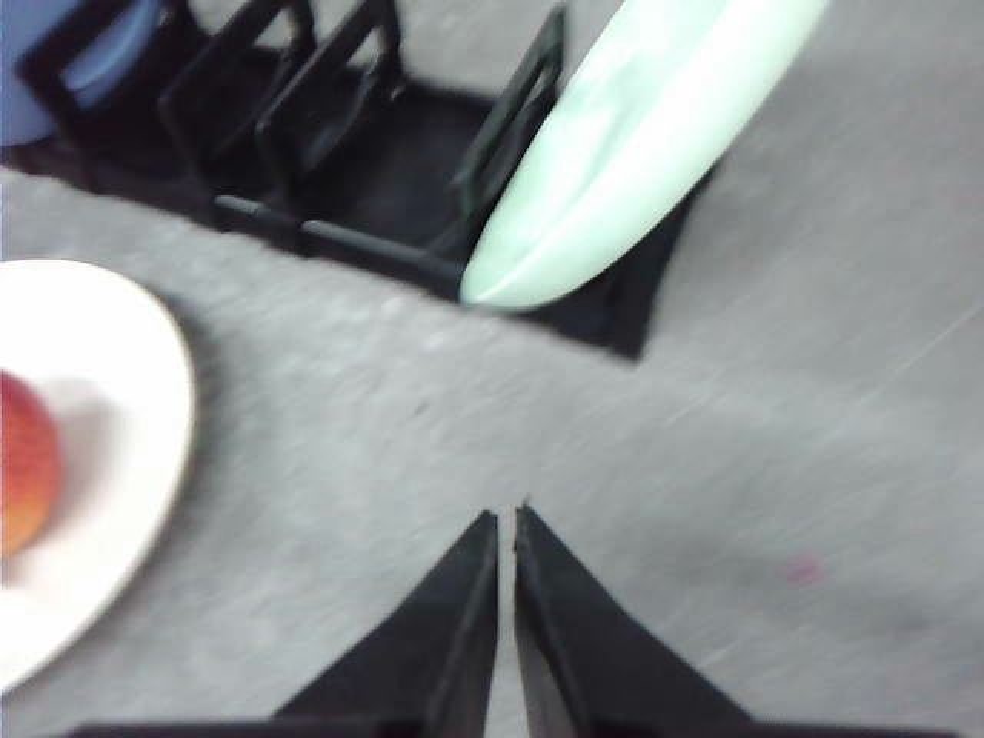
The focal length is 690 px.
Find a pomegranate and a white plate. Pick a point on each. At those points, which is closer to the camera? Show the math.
Pomegranate: at (23, 462), depth: about 25.1 cm
White plate: at (131, 385), depth: about 31.1 cm
Comparison: 25.1 < 31.1
Answer: pomegranate
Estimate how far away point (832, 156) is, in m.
0.339
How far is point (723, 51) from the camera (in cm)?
15.7
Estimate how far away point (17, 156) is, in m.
0.374
